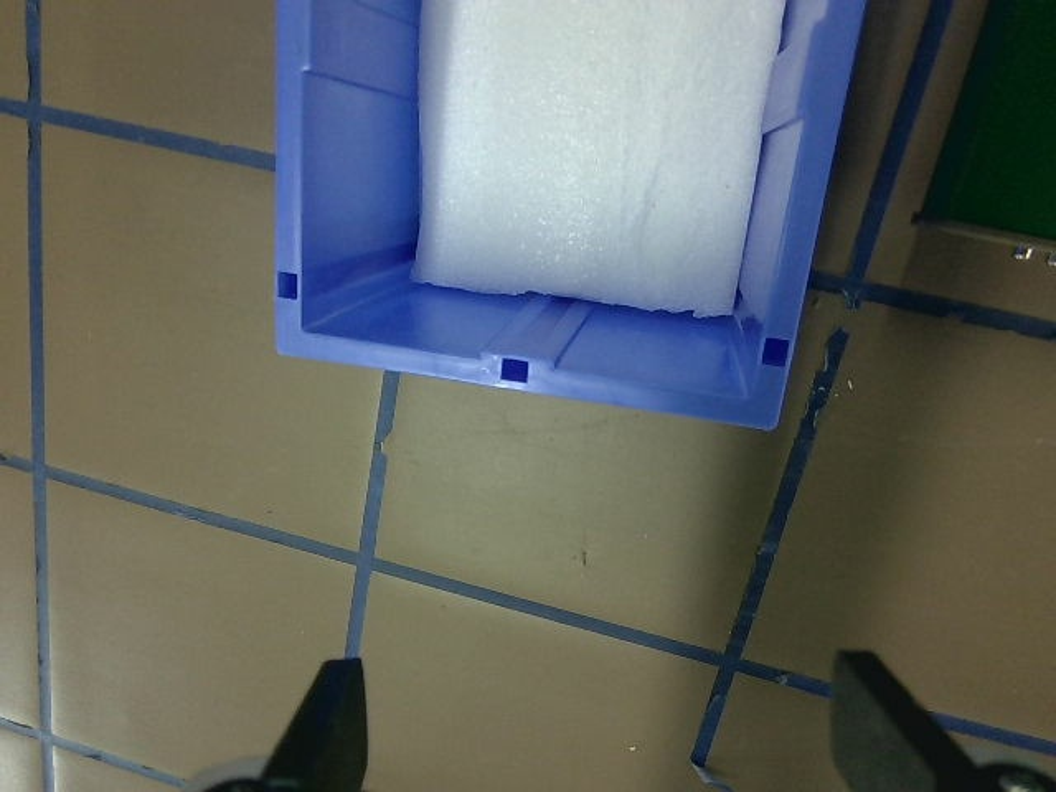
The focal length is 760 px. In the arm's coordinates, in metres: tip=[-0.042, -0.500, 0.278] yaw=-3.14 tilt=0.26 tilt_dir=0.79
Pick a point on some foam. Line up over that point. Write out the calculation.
Foam: pixel (591, 132)
Going straight down, the gripper lands at: (649, 358)
Offset right in the image ≈ -0.030 m
Offset up in the image ≈ 0.118 m
Image right, in the arm's axes = (cos(yaw), sin(yaw)) = (cos(-3.14), sin(-3.14)) = (-1.000, -0.002)
Image up, in the arm's axes = (-sin(yaw), cos(yaw)) = (0.002, -1.000)
Move = offset right * image right + offset up * image up = -0.030 * (-1.000, -0.002) + 0.118 * (0.002, -1.000) = (0.030, -0.118) m
Goal = tip + move = (-0.042, -0.500) + (0.030, -0.118) = (-0.012, -0.618) m
Distance to move = sqrt(0.030^2 + (-0.118)^2) = 0.122 m
Lined up before the move (within 0.02 m)? 0.122 >= 0.02, so no
